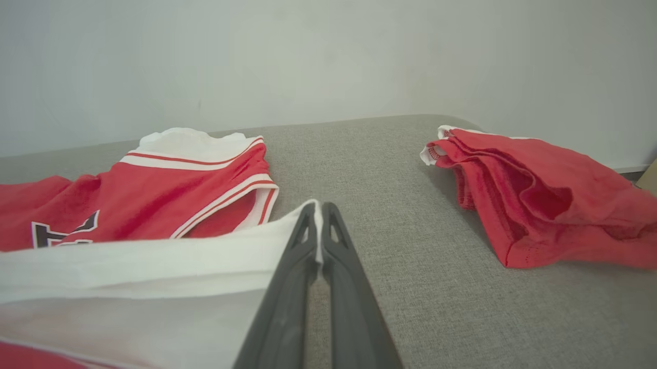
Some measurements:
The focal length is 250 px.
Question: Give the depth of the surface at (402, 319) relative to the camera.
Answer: I'd say 14.9 centimeters.

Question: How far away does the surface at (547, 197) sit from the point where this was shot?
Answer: Roughly 16.3 centimeters.

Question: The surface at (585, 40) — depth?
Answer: Close to 50.4 centimeters.

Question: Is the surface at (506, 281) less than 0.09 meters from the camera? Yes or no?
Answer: no

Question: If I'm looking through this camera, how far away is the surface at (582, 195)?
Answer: 15.2 centimeters.

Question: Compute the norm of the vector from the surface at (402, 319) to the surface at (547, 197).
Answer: ~12.5 centimeters

